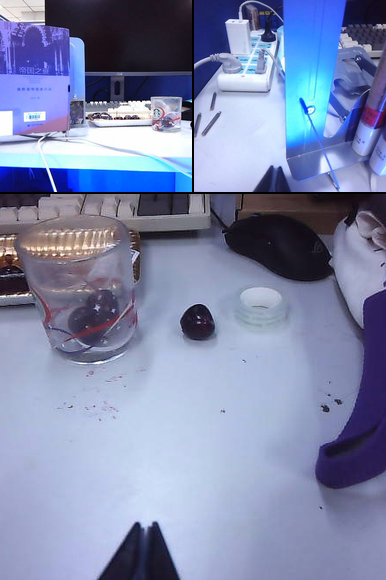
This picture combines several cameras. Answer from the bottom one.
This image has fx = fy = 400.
Input: Robot, how far are your fingertips from the cherry at [196, 321]?
A. 23.9 cm
B. 12.7 cm
Output: A
Input: Could you tell me how far to the left or right the black mouse at [279, 245] is from the fingers?
A. 9.9 cm to the left
B. 9.9 cm to the right
Output: B
Input: Forward gap along the gripper's pointing direction between gripper tips and the black mouse at [279, 245]?
A. 49.9 cm
B. 104.3 cm
C. 34.5 cm
D. 72.1 cm
Output: C
